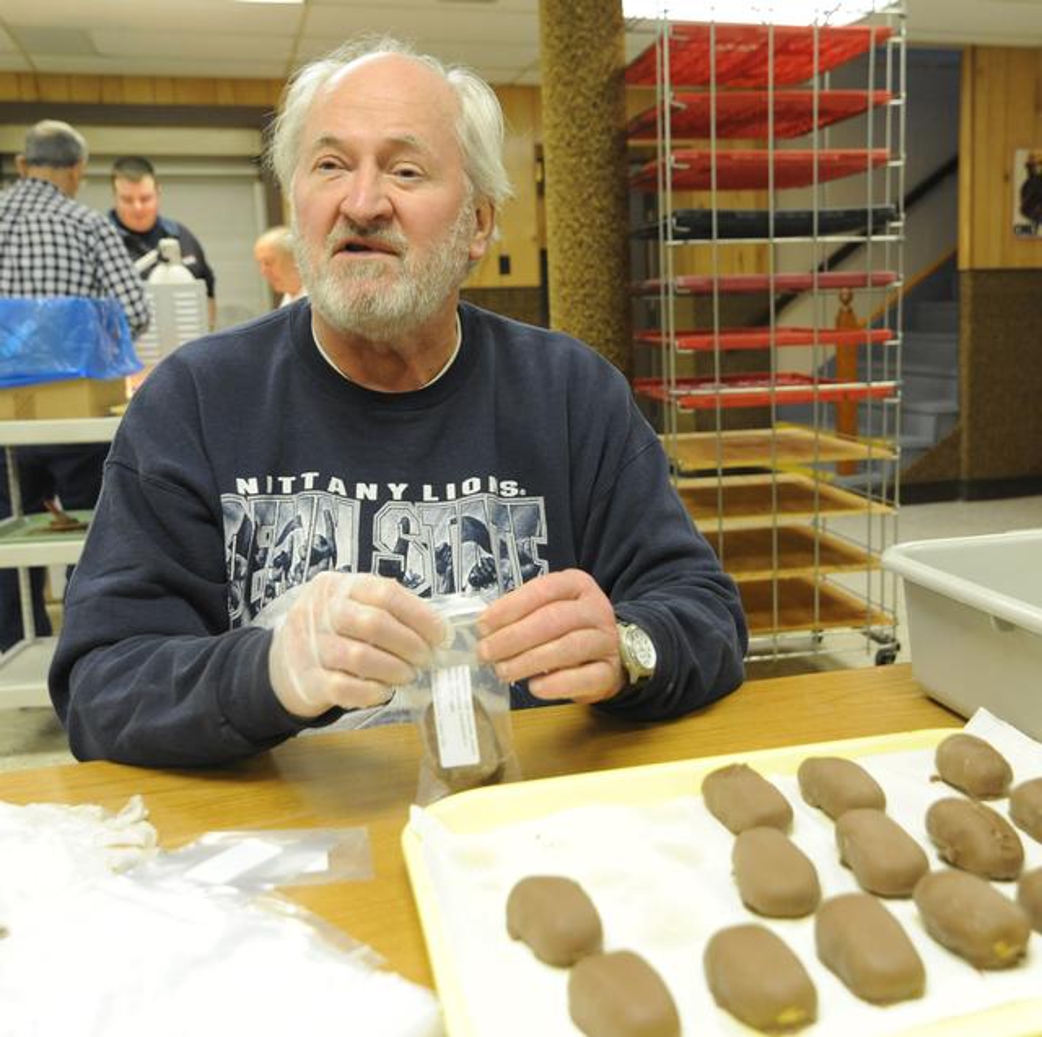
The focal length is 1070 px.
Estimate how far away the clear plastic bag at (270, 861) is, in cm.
71.9
